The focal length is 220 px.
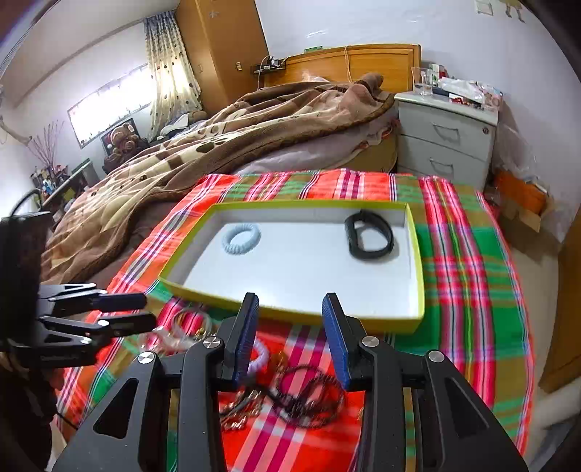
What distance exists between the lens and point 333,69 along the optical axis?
1.112 meters

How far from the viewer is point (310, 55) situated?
1175 mm

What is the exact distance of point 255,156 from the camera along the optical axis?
0.564 metres

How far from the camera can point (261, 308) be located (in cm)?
18.7

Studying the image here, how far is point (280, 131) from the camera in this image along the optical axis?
1.989 feet

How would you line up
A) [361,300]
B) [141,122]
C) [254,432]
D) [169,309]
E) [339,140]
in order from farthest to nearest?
1. [141,122]
2. [339,140]
3. [169,309]
4. [361,300]
5. [254,432]

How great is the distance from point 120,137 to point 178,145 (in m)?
1.315

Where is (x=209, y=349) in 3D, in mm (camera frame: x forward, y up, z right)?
(72, -39, -29)

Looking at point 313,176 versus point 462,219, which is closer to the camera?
point 462,219

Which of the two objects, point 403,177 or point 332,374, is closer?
point 332,374

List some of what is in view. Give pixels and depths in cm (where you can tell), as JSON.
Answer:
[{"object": "light blue spiral band", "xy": [242, 238]}, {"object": "shallow tray", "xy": [291, 313], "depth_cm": 18.0}, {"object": "white beaded bracelet", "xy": [260, 358]}, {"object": "white nightstand", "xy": [447, 138], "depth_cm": 57.2}, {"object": "brown blanket", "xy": [218, 145]}, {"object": "plaid cloth", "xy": [472, 254], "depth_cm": 19.5}]

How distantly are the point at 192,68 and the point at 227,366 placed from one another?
277.0 cm

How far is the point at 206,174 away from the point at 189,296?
0.421 m

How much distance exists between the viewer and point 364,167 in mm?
752

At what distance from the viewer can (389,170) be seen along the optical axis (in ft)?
2.703

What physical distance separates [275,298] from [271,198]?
0.179 meters

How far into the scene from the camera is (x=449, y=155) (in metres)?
0.605

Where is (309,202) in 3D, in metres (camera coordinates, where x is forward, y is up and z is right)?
(0.281, 0.053, 0.026)
